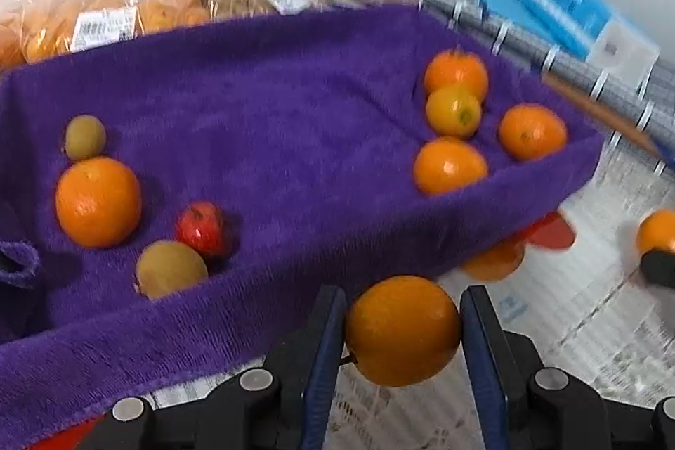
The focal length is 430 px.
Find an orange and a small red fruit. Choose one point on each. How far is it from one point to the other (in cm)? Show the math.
Orange: pixel (402, 326), depth ≈ 10.6 cm
Small red fruit: pixel (199, 228), depth ≈ 15.3 cm
Gap across the image ≈ 8.0 cm
Depth gap = 15.3 - 10.6 = 4.7 cm
Distance = √(gap across the image² + depth gap²) = √(8.0² + 4.7²) = 9.3 cm
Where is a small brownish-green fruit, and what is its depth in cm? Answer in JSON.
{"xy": [168, 266], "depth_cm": 13.4}
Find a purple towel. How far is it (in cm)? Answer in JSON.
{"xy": [293, 123], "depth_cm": 24.4}
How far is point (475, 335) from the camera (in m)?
0.099
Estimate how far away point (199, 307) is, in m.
0.117
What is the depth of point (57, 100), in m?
0.196
